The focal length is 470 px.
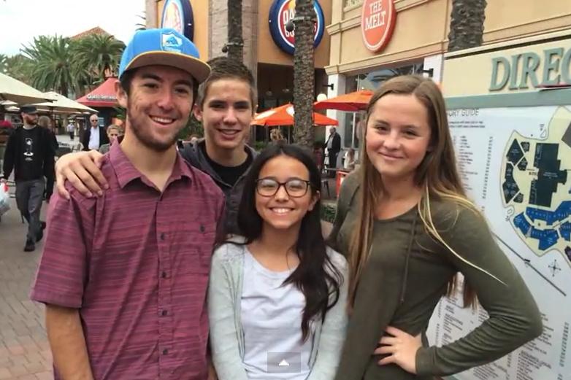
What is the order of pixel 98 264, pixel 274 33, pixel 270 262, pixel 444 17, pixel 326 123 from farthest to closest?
pixel 274 33 > pixel 326 123 > pixel 444 17 > pixel 270 262 > pixel 98 264

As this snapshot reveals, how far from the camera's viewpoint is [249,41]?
17578mm

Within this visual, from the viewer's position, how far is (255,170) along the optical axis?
76.3 inches

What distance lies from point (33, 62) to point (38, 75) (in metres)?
10.5

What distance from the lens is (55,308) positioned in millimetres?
1533

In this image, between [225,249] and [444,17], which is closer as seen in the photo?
[225,249]

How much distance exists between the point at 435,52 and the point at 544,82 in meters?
9.03

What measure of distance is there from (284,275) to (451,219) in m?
0.66

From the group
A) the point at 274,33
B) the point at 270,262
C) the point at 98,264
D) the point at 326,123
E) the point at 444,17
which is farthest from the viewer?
the point at 274,33

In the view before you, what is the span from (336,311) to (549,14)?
320 inches

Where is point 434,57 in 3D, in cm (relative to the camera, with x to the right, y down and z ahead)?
(334, -297, 1048)

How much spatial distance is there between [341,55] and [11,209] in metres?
9.90

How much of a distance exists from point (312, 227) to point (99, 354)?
3.05 ft

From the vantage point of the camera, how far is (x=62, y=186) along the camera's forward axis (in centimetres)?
157

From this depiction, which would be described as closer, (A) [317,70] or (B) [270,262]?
(B) [270,262]

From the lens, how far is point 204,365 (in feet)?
5.60

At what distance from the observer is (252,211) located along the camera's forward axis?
1957 mm

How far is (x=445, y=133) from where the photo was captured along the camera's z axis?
1.67m

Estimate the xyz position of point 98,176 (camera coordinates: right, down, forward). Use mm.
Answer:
(-631, -44, 1587)

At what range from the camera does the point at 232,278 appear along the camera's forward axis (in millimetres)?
1775

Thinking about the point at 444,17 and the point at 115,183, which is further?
the point at 444,17

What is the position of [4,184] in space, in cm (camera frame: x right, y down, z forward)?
(-507, -11, 845)

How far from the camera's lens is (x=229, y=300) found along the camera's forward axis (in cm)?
175
